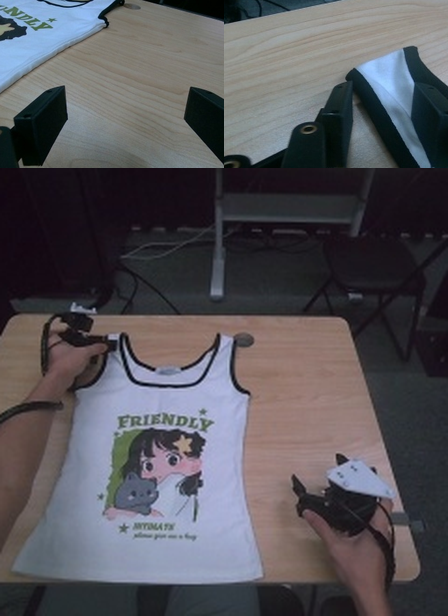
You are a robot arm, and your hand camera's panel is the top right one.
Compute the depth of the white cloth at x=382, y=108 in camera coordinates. Somewhere near 10.6 cm.
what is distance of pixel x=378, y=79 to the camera Roughly 10.4 cm from the viewpoint.
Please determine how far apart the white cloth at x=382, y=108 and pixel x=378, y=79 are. About 1.7 cm.
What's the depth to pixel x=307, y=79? Close to 12.7 cm.
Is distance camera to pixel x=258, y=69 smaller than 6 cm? no
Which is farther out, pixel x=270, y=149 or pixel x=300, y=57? Pixel x=300, y=57.
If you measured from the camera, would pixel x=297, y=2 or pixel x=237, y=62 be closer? It looks like pixel x=237, y=62 is nearer.
